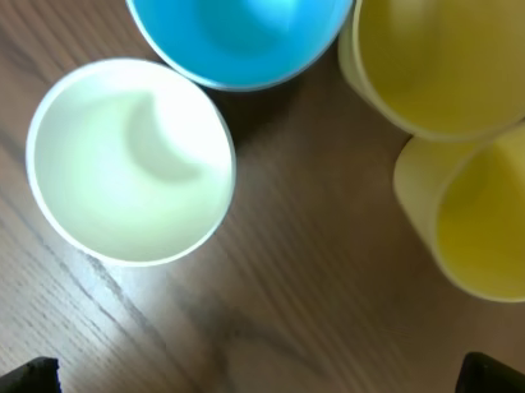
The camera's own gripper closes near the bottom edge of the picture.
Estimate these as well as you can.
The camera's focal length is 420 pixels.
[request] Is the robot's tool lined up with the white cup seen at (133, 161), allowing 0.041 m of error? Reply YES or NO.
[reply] NO
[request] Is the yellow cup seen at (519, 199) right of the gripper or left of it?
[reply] Going by the photo, right.
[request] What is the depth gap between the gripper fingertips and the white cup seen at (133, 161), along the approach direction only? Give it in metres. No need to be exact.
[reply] Approx. 0.16 m.
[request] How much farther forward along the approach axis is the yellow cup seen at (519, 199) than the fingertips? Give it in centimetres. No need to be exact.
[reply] Close to 12 cm.
